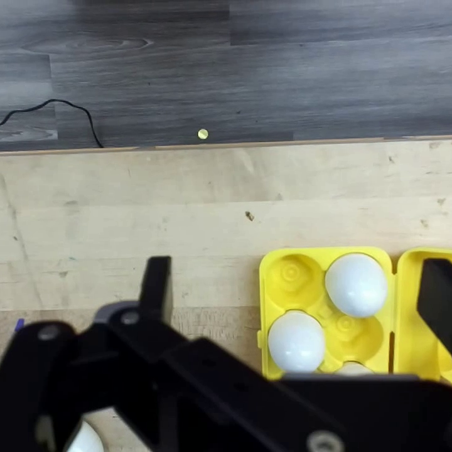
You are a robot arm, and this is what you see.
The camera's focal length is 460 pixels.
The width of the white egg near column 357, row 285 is 4.5 cm.
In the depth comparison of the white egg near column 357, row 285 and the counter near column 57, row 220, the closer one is the white egg.
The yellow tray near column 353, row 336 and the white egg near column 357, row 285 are 6.5 cm apart.
